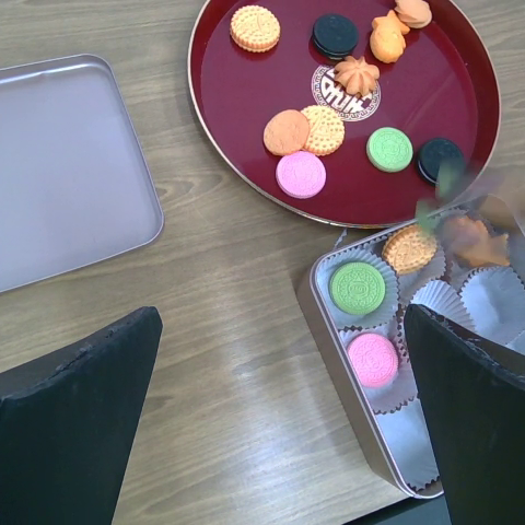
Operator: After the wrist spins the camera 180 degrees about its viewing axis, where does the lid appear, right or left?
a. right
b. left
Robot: a
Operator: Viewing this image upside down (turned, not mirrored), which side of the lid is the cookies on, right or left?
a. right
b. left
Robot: b
